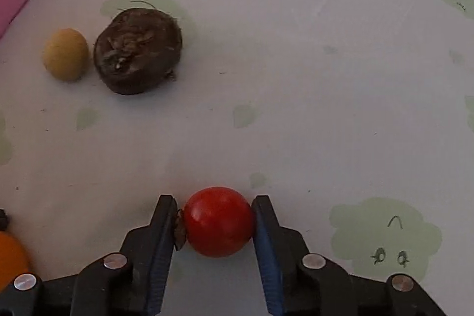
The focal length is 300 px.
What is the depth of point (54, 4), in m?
0.171
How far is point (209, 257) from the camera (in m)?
0.118
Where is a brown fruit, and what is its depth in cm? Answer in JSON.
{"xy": [66, 60], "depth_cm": 13.5}
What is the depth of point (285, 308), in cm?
6.6
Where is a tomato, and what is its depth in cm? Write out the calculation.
Pixel: (218, 221)
Endpoints: (185, 230), (253, 212)
Span in pixels = √((253 - 185)² + (230 - 212)²) = 70 px
Real span ≈ 2.6 cm
Distance from the camera = focal length · real span / span in pixels = 300 · 2.6 / 70 = 11.1 cm
